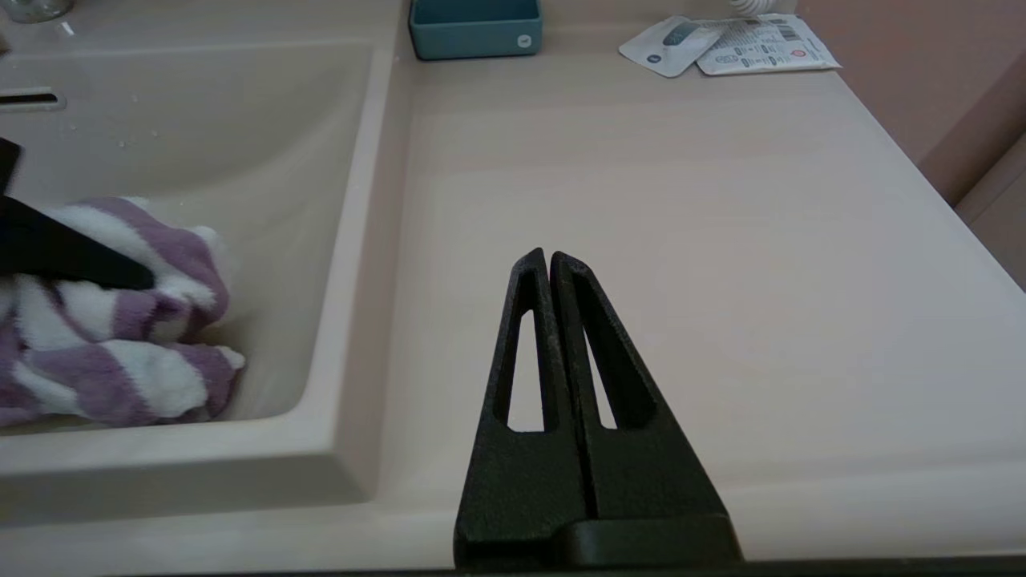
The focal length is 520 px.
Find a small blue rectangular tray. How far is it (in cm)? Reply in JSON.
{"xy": [461, 29], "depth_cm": 44.8}
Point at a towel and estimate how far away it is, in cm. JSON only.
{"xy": [101, 363], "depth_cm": 22.2}
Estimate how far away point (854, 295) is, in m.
0.306
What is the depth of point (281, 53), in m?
0.393
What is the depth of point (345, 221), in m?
0.286
